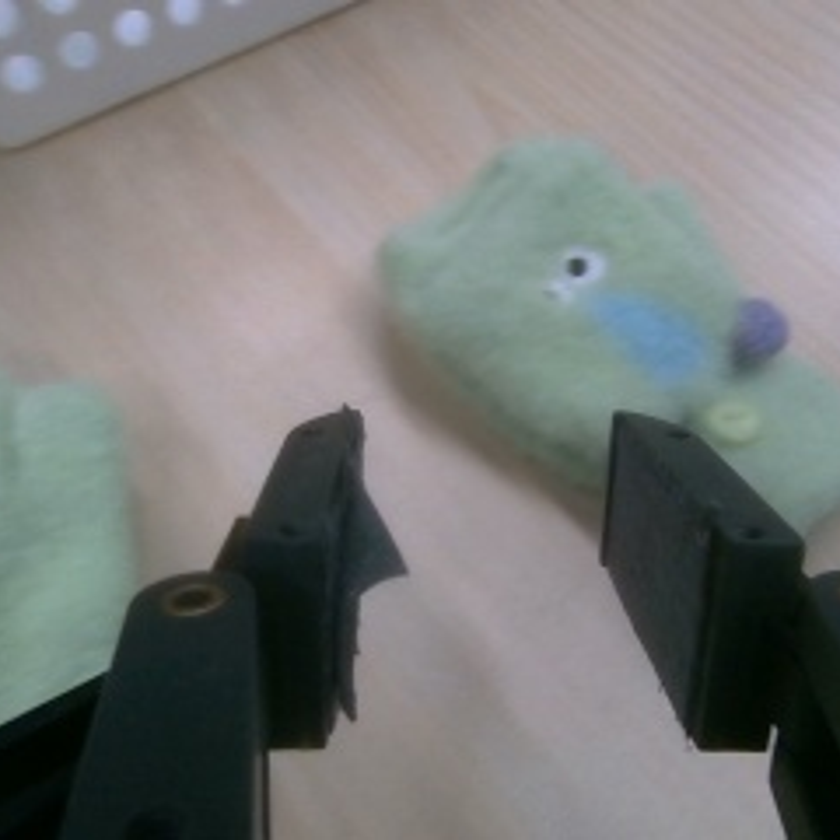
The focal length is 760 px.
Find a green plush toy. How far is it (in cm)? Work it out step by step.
Location: (568, 299)
Edge pixels: (528, 452), (730, 274)
Size in the image = √((730 - 528)² + (452 - 274)²) = 269 px
Real size ≈ 6.0 cm
Depth = focal length × real size / size in the image = 760 × 6.0 / 269 = 17.0 cm
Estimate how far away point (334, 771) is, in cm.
14.1
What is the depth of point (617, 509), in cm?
10.1
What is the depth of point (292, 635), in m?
0.07
